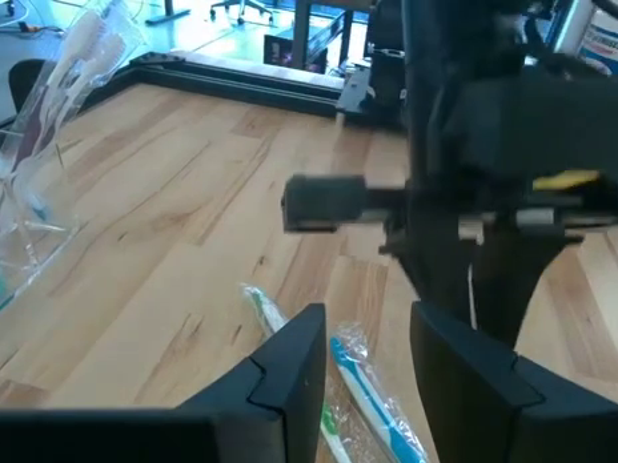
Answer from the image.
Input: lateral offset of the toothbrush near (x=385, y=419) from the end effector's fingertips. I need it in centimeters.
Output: 2.0 centimeters right
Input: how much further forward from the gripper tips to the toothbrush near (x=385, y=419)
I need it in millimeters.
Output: 103 millimeters
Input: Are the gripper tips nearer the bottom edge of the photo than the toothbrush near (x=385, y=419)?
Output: no
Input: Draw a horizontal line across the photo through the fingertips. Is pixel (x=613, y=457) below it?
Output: yes
